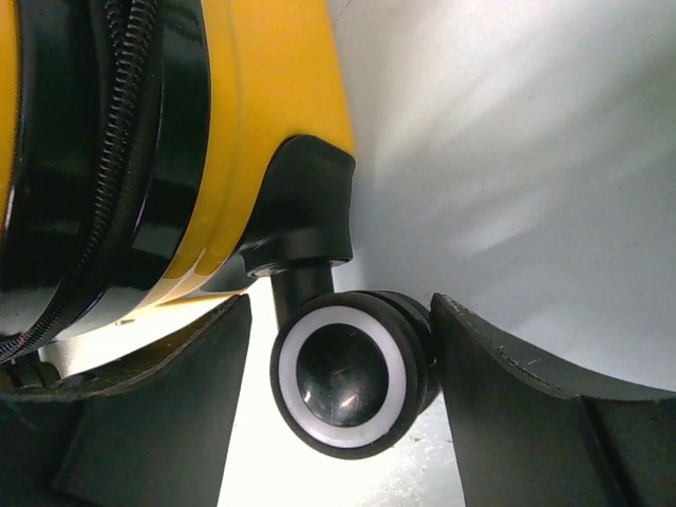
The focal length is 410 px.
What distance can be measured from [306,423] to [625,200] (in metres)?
0.13

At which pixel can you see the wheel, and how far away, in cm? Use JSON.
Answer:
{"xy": [342, 375], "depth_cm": 13.1}

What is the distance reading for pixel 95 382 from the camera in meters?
0.07

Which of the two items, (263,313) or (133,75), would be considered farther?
(263,313)

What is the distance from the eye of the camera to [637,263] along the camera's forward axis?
131 mm

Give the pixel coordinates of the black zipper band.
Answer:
(116, 127)

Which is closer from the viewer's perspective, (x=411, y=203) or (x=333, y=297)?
(x=333, y=297)

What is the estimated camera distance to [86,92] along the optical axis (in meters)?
0.09

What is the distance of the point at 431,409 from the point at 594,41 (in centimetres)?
14.6

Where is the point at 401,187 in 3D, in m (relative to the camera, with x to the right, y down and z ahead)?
(0.025, -0.029, 0.177)

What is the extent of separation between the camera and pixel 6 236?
3.15 inches

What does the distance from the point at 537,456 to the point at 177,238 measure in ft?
0.32

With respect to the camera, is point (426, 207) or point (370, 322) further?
point (426, 207)

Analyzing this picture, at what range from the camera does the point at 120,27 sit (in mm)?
89

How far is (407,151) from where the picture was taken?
0.18m

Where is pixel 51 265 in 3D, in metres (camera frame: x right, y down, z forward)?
(-0.065, 0.002, 0.091)

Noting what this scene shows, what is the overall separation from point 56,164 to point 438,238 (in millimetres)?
129

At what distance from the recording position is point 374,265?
0.18m

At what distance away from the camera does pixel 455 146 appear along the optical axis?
0.540 ft
